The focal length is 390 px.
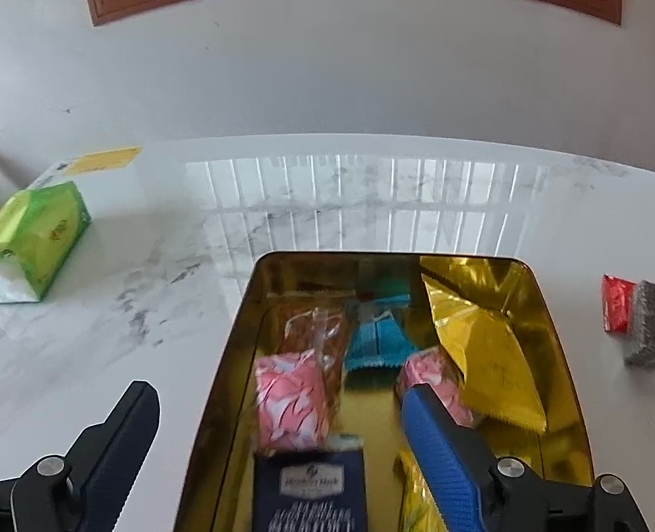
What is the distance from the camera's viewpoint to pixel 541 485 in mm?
65

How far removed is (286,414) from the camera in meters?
0.167

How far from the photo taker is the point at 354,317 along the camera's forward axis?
0.238m

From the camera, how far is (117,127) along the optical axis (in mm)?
1030

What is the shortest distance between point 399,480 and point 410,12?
3.318ft

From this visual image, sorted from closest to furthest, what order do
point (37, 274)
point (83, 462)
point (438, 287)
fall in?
1. point (83, 462)
2. point (438, 287)
3. point (37, 274)

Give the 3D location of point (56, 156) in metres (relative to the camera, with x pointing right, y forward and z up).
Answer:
(-0.932, 1.086, 0.398)

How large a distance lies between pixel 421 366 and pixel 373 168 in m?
0.287

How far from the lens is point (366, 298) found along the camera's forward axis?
255 millimetres

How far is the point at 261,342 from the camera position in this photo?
0.231 metres

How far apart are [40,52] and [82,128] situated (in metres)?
0.314

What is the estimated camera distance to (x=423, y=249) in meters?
0.322

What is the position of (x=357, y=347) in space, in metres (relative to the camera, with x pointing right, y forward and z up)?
(0.018, 0.225, -0.047)

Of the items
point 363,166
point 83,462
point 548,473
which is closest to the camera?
point 83,462

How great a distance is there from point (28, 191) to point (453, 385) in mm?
411

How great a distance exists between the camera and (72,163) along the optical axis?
524 millimetres

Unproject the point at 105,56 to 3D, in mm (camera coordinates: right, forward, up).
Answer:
(-622, 883, 627)

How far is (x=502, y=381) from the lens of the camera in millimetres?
181

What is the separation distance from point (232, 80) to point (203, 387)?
0.949 metres

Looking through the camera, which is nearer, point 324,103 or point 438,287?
point 438,287

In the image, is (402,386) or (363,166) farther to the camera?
(363,166)

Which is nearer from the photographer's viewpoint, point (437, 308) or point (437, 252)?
point (437, 308)

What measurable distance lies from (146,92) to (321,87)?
507mm
